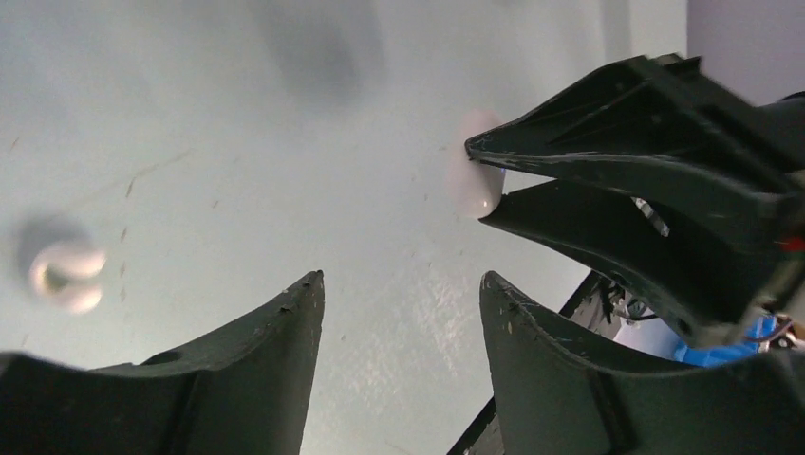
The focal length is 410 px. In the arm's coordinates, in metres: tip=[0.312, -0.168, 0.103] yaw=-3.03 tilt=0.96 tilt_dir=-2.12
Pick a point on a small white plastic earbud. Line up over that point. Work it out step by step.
Small white plastic earbud: at (68, 263)
Where the gripper would land: (284, 240)
Error right in the picture: about -0.092 m
Error up in the picture: about 0.004 m
Picture right, in the arm's axes = (cos(yaw), sin(yaw)) = (cos(-3.03), sin(-3.03)) = (-0.994, -0.111)
Picture up, in the arm's axes = (-sin(yaw), cos(yaw)) = (0.111, -0.994)
Move = error right * picture right + error up * picture up = -0.092 * (-0.994, -0.111) + 0.004 * (0.111, -0.994) = (0.092, 0.006) m
Target = tip + move = (0.312, -0.168) + (0.092, 0.006) = (0.404, -0.162) m
Length of the move = sqrt(0.092^2 + 0.006^2) = 0.092 m
Lined up already (within 0.02 m)? 0.092 >= 0.02, so no
